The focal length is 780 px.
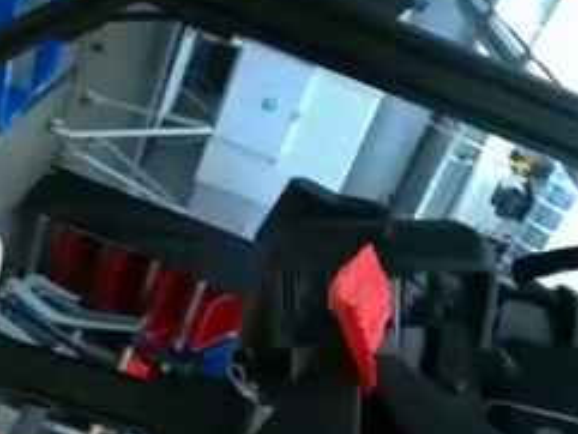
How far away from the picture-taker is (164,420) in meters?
0.559

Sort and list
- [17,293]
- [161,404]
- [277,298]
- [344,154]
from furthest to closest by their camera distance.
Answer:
1. [344,154]
2. [17,293]
3. [161,404]
4. [277,298]

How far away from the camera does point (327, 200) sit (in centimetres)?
32.8

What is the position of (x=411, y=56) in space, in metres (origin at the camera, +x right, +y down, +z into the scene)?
(0.071, -0.093, 0.457)

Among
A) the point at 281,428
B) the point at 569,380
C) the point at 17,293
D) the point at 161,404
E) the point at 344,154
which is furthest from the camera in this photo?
the point at 344,154

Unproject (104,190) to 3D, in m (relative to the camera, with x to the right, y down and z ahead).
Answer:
(-1.161, -0.161, 4.869)

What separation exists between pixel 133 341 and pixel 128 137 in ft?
4.611

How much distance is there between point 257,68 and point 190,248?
117.7cm

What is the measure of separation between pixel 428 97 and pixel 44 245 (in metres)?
4.116

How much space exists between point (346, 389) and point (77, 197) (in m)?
4.810

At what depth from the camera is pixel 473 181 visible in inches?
191.59

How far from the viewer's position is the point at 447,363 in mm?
222

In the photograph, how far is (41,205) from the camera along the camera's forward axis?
4510 millimetres

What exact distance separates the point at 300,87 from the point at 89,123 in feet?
4.505

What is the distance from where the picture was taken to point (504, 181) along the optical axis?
4712 millimetres

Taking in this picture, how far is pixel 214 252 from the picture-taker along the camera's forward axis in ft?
15.620

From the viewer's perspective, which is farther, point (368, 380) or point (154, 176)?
point (154, 176)

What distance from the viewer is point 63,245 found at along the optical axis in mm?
4377

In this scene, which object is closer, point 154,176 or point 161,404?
point 161,404

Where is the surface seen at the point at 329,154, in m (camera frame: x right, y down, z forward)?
(0.261, -0.395, 5.001)

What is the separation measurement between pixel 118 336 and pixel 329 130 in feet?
6.013

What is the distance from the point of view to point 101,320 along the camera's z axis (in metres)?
3.978
